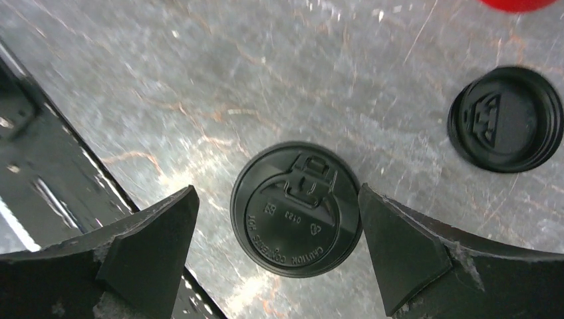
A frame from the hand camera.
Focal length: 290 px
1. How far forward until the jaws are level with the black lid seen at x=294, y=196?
0.6 in
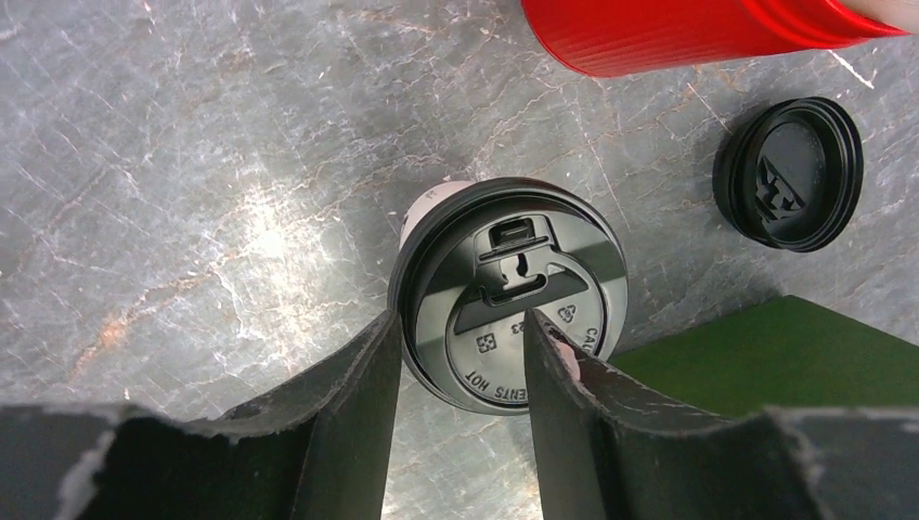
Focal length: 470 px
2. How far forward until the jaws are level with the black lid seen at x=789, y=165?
5.9 in
